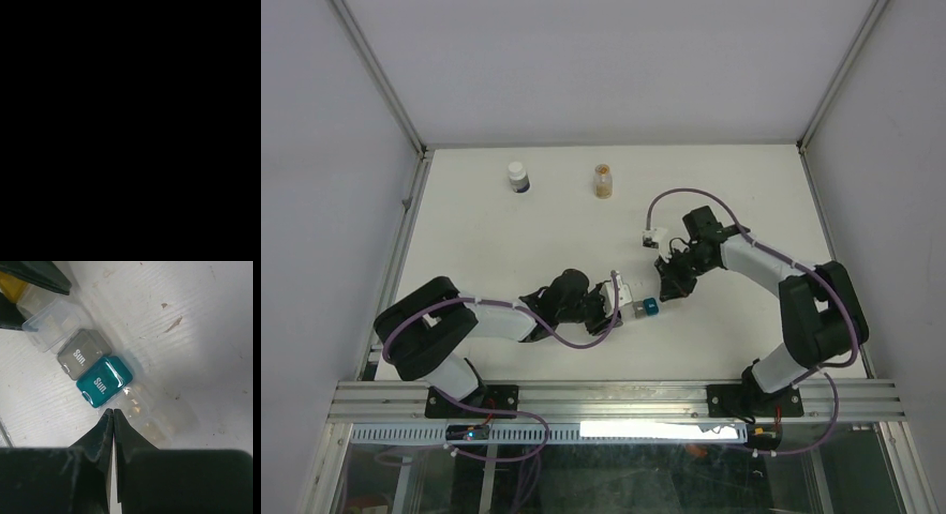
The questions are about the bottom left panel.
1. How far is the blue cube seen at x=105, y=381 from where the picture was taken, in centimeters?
The depth is 16.1cm.
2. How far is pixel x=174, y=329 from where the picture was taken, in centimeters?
The depth is 15.7cm.
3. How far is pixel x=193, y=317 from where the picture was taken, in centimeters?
The depth is 15.0cm.
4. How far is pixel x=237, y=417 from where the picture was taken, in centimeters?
The depth is 15.7cm.
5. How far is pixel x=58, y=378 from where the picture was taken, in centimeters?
The depth is 20.4cm.
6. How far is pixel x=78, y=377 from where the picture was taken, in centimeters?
The depth is 16.7cm.
